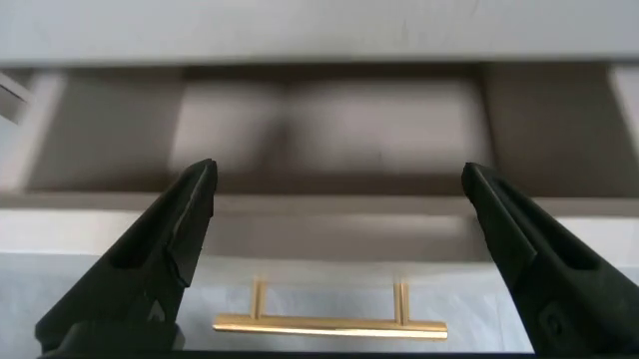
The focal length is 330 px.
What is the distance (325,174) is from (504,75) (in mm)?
176

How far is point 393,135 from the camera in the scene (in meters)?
0.309

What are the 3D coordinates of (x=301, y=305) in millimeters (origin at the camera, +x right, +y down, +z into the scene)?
(-14, 107, 273)

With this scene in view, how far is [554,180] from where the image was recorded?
8.40 inches

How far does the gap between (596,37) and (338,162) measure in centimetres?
19.9

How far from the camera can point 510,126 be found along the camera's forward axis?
269 millimetres

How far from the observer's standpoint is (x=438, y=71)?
1.059ft

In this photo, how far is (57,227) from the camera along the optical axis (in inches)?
5.53

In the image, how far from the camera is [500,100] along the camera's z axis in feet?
0.932

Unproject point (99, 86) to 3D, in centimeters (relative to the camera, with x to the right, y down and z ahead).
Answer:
(-15.6, -6.6, 23.1)

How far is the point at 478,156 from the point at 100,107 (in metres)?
0.310

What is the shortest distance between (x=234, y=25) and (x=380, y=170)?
194 mm

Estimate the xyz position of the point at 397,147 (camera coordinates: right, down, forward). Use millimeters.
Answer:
(74, -29, 305)

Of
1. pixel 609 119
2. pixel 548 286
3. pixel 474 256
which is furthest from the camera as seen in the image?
pixel 609 119

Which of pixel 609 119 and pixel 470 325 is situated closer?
pixel 609 119

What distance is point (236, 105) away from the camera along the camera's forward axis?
1.081ft

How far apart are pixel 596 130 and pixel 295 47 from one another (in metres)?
0.175

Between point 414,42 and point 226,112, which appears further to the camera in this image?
point 226,112

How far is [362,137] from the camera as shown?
1.020ft

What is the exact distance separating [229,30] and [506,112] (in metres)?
0.238

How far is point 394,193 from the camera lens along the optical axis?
0.293 metres

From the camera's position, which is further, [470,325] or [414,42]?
[470,325]

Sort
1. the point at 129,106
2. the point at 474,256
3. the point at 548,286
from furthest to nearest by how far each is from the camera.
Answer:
the point at 129,106
the point at 474,256
the point at 548,286
